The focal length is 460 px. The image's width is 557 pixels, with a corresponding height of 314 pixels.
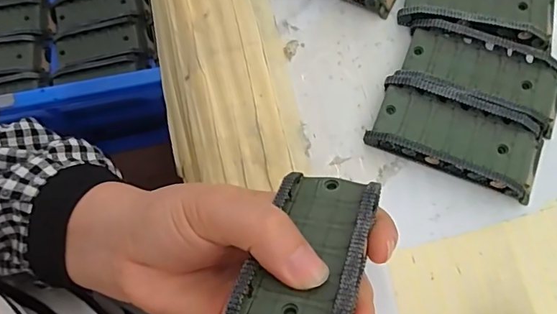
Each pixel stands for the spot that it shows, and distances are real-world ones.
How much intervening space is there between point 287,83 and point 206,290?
0.134m

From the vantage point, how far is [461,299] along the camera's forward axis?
247mm

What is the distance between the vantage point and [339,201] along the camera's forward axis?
0.207 meters

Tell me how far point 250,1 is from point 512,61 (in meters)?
0.167

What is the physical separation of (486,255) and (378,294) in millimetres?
65

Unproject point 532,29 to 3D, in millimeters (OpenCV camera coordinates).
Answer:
(155, -77, 280)

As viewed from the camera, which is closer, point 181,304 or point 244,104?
point 181,304

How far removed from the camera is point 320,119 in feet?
0.922

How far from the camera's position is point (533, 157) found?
264mm

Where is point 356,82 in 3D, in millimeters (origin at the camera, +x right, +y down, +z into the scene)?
(49, -47, 290)

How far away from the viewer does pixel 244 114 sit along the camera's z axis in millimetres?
273

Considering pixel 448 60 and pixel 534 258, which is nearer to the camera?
pixel 534 258

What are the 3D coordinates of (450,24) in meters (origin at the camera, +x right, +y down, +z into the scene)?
(0.106, -0.081, 0.282)

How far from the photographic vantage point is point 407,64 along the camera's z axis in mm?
282

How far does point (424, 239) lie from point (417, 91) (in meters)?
0.086

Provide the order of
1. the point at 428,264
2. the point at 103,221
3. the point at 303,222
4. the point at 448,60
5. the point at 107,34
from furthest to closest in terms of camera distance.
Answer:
the point at 107,34
the point at 448,60
the point at 428,264
the point at 103,221
the point at 303,222

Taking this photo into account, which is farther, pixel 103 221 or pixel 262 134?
pixel 262 134

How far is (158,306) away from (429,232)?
0.149 meters

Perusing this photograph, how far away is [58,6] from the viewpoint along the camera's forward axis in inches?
20.18

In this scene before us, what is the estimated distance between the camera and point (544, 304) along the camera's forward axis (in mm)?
246

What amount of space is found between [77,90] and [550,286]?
0.383 m

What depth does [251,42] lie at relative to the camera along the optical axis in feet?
0.962

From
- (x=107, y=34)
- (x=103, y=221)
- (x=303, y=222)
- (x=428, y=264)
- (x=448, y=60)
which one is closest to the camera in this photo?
(x=303, y=222)
